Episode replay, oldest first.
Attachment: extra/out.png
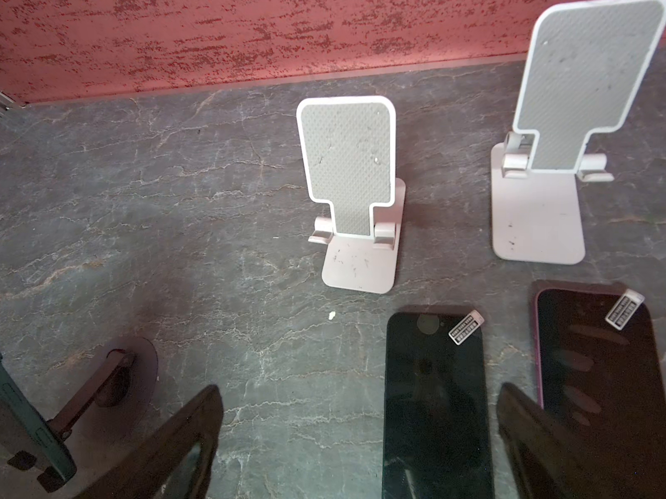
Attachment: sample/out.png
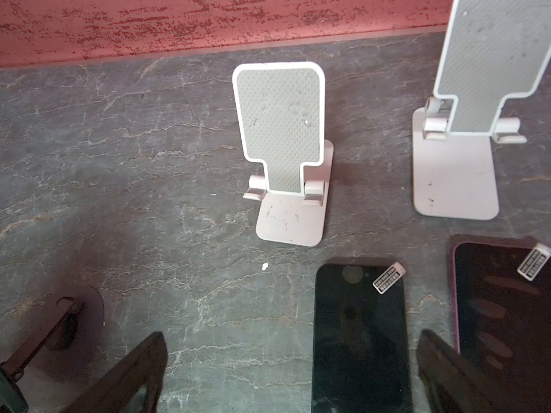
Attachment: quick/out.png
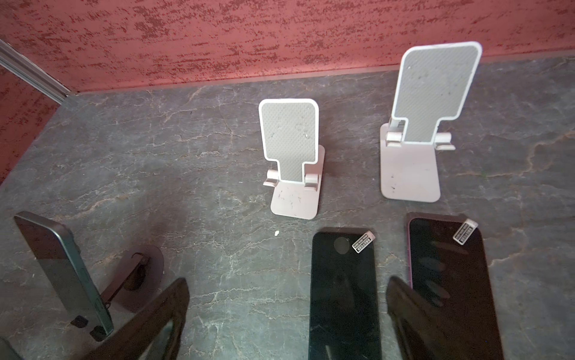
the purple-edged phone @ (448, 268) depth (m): 0.213
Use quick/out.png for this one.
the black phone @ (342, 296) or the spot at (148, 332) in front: spot at (148, 332)
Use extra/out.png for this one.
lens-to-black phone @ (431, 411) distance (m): 0.199
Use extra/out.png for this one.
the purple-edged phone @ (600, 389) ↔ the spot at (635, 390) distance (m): 0.019
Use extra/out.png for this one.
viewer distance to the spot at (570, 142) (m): 0.182
